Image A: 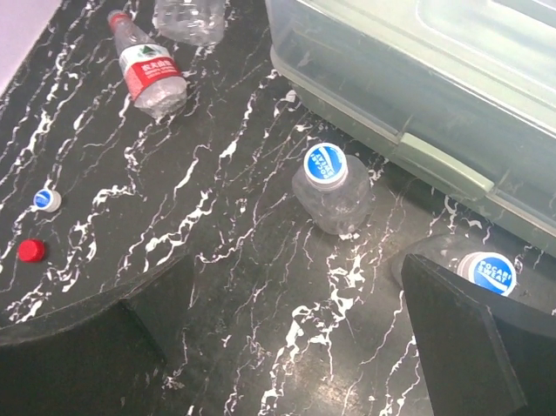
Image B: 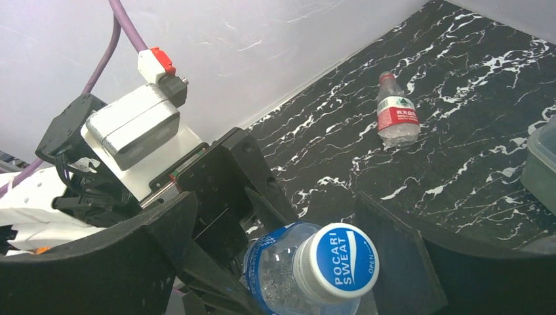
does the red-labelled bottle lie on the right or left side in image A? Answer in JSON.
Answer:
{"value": "left"}
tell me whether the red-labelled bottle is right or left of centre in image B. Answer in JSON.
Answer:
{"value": "right"}
